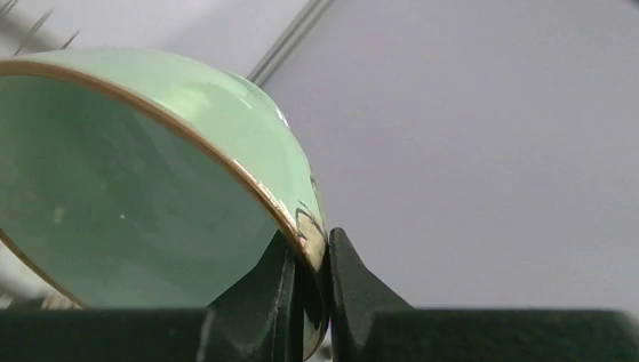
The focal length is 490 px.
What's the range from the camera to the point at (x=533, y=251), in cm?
Somewhere near 79.8 cm.
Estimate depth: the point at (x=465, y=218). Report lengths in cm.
About 84.5 cm from the camera.
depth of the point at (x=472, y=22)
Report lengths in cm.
87.0 cm or so.
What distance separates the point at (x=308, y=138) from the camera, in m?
Its depth is about 0.979 m.
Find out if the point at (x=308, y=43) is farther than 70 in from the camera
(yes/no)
No.
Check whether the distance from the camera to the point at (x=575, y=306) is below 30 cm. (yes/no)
No.
